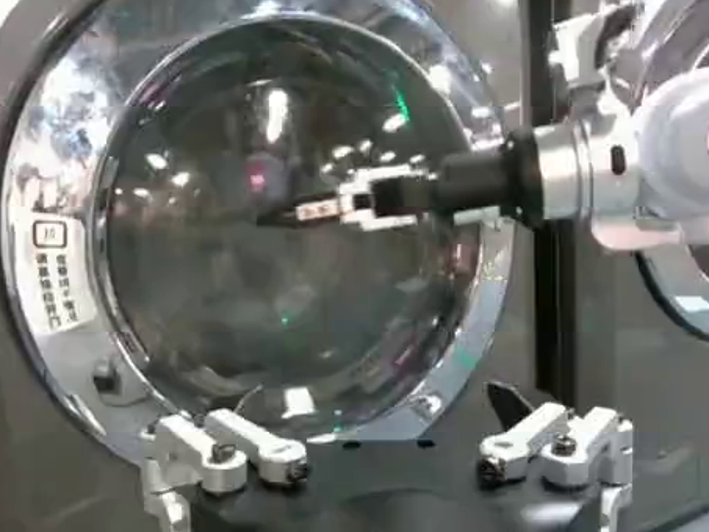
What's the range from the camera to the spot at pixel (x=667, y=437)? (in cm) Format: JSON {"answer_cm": 80.9}
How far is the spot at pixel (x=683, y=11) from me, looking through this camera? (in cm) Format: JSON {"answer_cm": 72.7}
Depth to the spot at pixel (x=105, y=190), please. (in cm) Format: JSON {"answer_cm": 45.2}
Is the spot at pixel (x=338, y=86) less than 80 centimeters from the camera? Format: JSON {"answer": true}
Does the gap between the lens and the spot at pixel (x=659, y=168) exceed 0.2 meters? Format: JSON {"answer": true}
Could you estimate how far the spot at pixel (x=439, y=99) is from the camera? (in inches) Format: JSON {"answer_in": 22.9}
